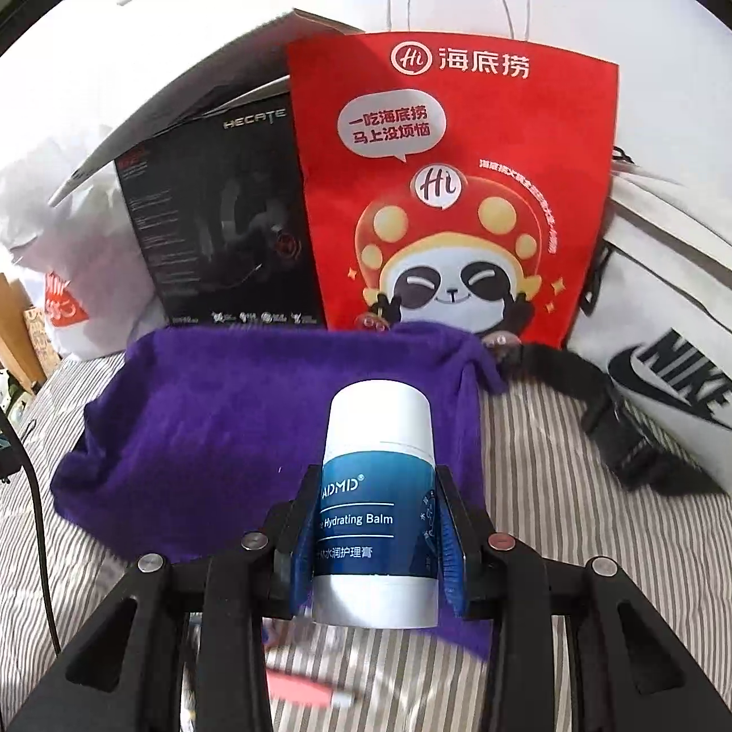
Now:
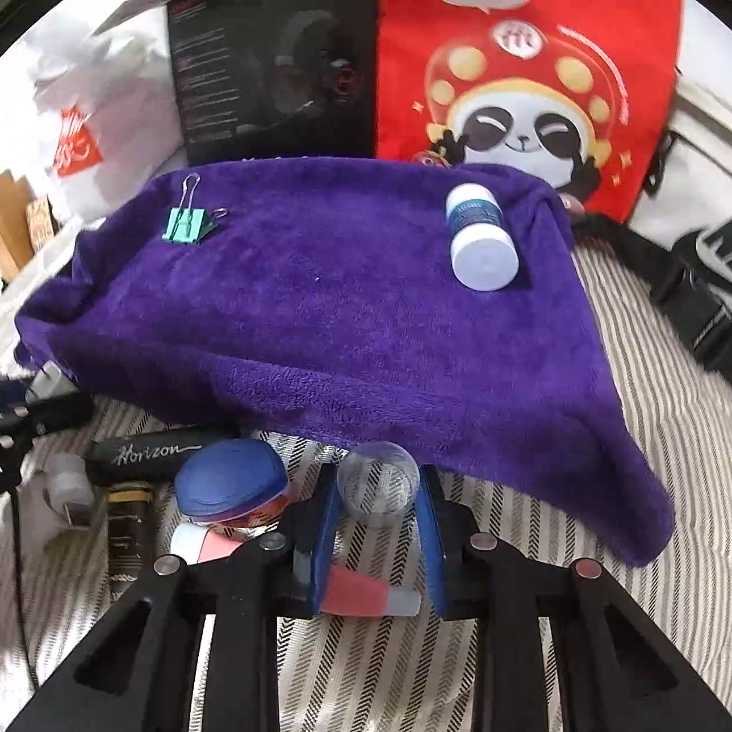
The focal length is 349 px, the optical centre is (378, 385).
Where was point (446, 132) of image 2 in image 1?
[380, 296]
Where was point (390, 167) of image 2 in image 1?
[335, 338]
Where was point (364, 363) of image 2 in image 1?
hidden
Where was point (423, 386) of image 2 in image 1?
hidden
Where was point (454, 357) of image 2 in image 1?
hidden
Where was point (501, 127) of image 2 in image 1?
[429, 285]
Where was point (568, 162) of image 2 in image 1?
[499, 303]
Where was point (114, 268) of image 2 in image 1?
[121, 438]
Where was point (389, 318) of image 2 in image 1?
hidden
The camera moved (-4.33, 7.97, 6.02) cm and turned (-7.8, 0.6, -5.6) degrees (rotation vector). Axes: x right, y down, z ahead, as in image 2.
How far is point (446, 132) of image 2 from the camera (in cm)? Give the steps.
Same point in image 1: (380, 296)
Lens distortion: too large to triangulate
Estimated depth: about 21.0 cm
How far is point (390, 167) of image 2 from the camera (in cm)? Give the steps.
Same point in image 1: (335, 338)
Lens distortion: too large to triangulate
Estimated depth: about 22.1 cm
